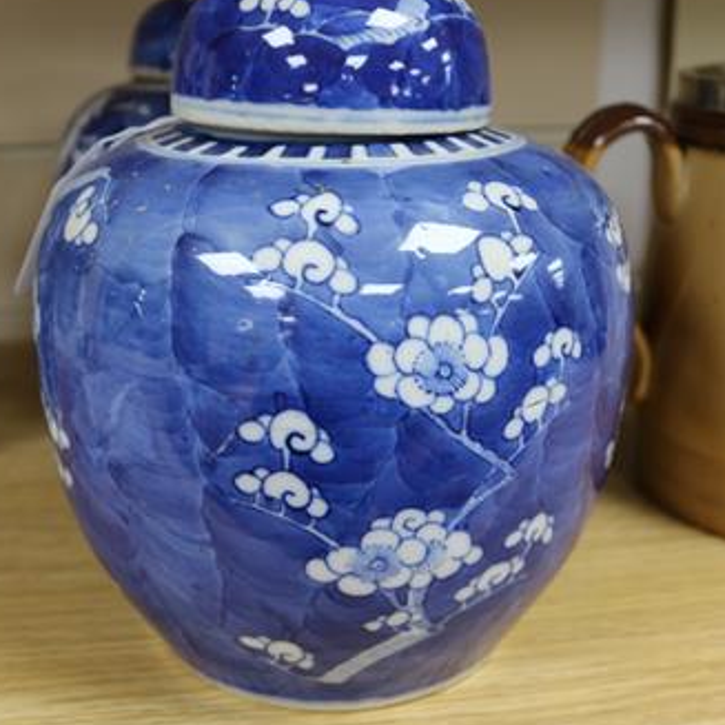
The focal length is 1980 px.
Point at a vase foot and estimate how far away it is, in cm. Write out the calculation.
Position in the image: (344, 703)
Edge pixels: (193, 672), (480, 668)
Size in the image = √((480 − 193)² + (672 − 668)²) = 287 px
Physical size ≈ 10.4 cm
Distance = focal length × physical size ÷ size in the image = 1980 × 10.4 ÷ 287 = 71.7 cm
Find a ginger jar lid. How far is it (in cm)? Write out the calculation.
Position in the image: (333, 56)
Edge pixels: (178, 54), (486, 60)
Size in the image = √((486 − 178)² + (60 − 54)²) = 308 px
Physical size ≈ 10.3 cm
Distance = focal length × physical size ÷ size in the image = 1980 × 10.3 ÷ 308 = 66.2 cm
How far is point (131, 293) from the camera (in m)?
0.65
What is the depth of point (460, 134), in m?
0.68
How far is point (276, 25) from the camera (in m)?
0.66
